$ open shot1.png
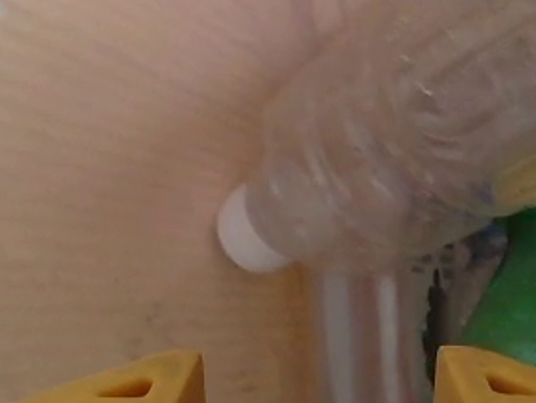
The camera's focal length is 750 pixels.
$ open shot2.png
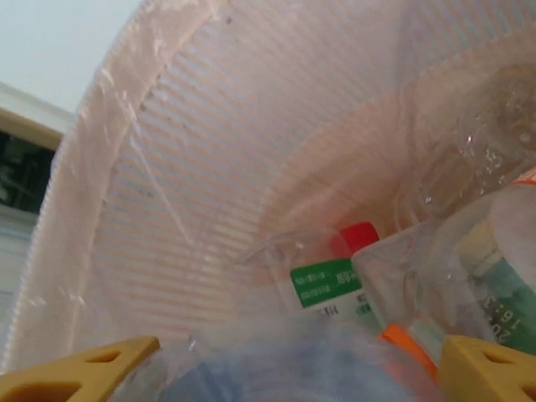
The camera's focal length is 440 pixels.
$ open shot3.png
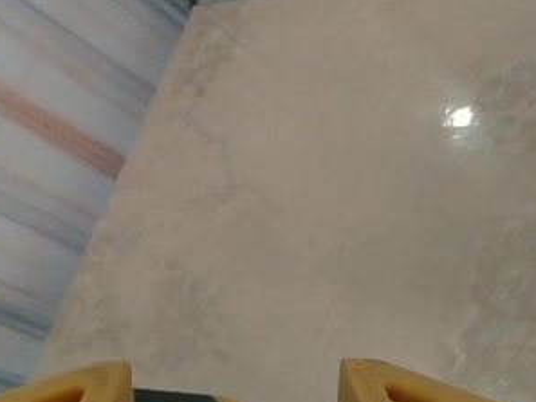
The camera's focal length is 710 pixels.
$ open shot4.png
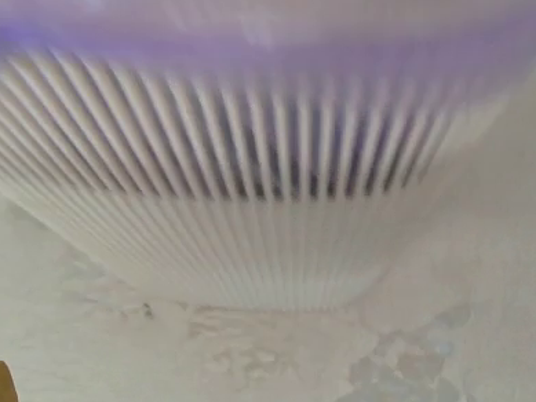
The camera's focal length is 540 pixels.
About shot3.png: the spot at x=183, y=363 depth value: 66.5 centimeters
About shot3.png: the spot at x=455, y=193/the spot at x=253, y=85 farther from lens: the spot at x=253, y=85
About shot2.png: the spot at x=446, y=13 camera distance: 16.3 centimeters
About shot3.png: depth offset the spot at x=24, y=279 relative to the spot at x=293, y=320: 26.1 centimeters
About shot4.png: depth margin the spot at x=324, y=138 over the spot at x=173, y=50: 3.6 centimeters
